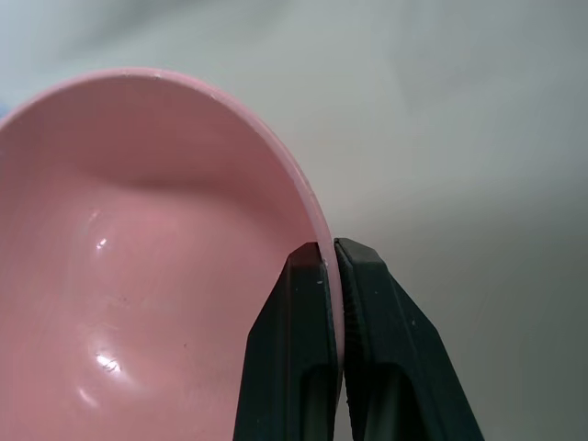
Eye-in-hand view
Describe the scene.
A glossy, rounded pink bowl fills the left side of the view, with its rim between two dark gripper fingers. Behind it is a plain, pale, blurry surface with soft shadows.
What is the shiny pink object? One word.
Bowl
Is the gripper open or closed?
The gripper is closed on the rim of an object.
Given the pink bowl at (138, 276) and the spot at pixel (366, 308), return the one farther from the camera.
Ranking the pink bowl at (138, 276) and the spot at pixel (366, 308) by depth, the farther comes out as the pink bowl at (138, 276).
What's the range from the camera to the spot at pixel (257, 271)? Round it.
The distance between the lens and the spot at pixel (257, 271) is 0.12m.
